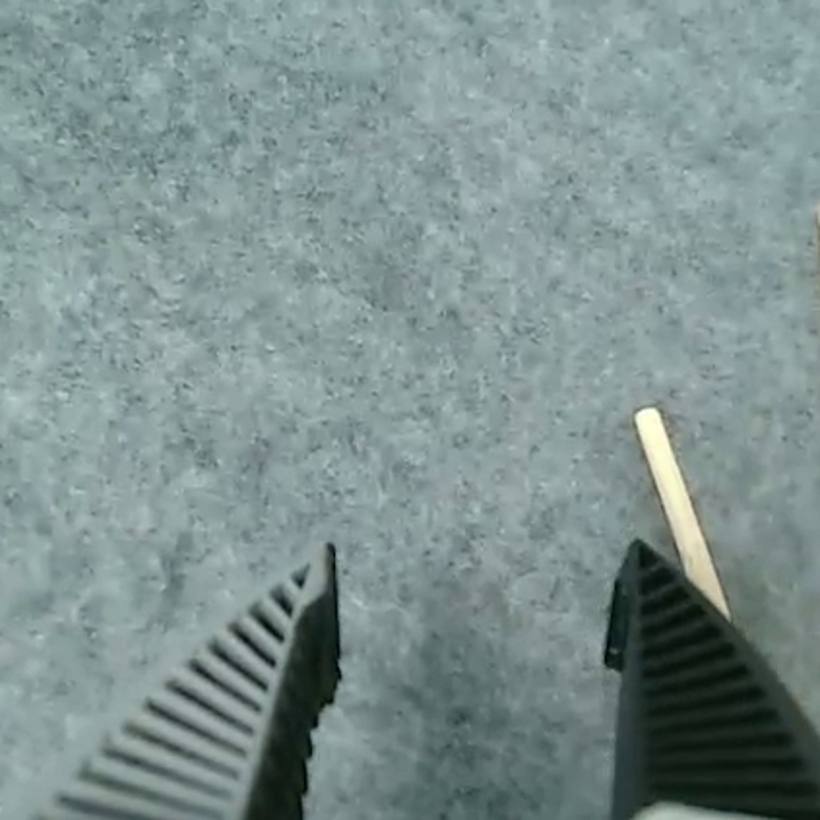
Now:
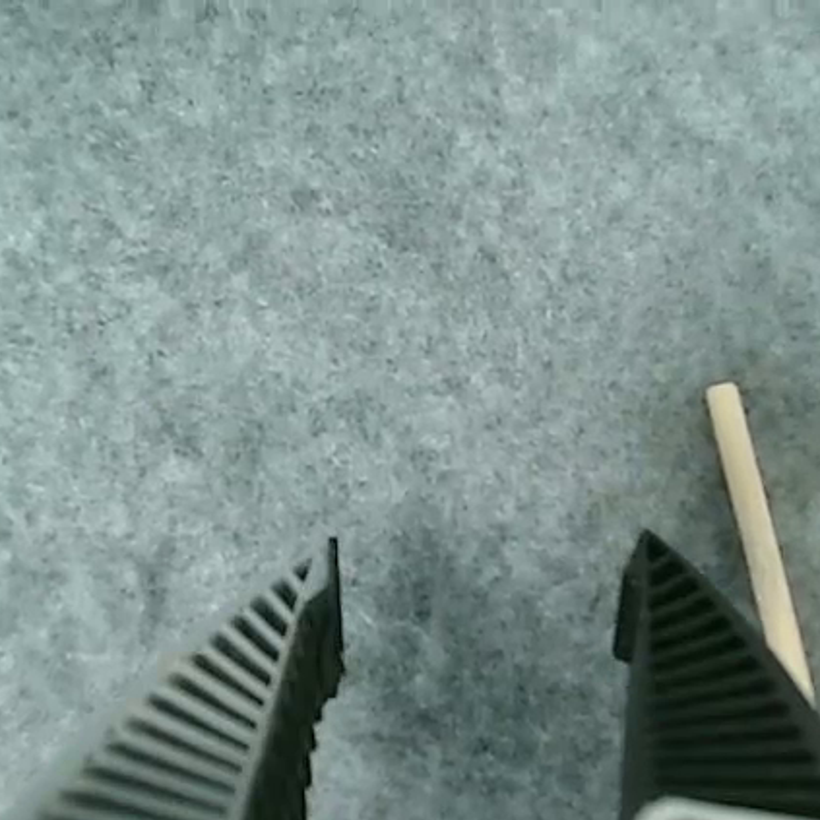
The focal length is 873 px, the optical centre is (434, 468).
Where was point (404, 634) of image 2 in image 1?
[389, 617]
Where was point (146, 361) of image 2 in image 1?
[173, 392]
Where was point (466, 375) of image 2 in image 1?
[438, 404]
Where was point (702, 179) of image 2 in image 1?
[620, 259]
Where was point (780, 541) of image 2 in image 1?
[707, 539]
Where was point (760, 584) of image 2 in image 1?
[694, 573]
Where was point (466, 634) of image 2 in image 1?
[443, 617]
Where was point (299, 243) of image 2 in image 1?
[301, 303]
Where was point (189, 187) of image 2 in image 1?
[213, 261]
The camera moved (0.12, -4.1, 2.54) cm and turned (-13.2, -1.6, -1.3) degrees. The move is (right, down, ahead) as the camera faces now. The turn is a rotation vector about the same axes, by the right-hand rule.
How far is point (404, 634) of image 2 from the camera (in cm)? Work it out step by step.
In image 1: (389, 617)
Lens distortion: small
Without the rotation = (389, 617) rotated by (13.2, 1.6, 1.3) degrees = (413, 414)
Disparity in y = 414 - 634 = -220 px
Pixels from centre = 414 - 468 = -54 px
Depth = (focal length × move down - pixels from centre × move ahead) / disparity = (873 × (-4.1) - (-54) × 2.54) / (-220) = (-3579.3 - (-137.16)) / (-220) = -3442.14 / (-220) = 15.6 cm
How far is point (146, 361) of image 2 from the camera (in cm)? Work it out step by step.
In image 1: (173, 392)
Lens distortion: small
Without the rotation = (173, 392) rotated by (13.2, 1.6, 1.3) degrees = (192, 177)
Disparity in y = 177 - 361 = -184 px
Pixels from centre = 177 - 468 = -291 px
Depth = (focal length × move down - pixels from centre × move ahead) / disparity = (873 × (-4.1) - (-291) × 2.54) / (-184) = (-3579.3 - (-739.14)) / (-184) = -2840.16 / (-184) = 15.4 cm
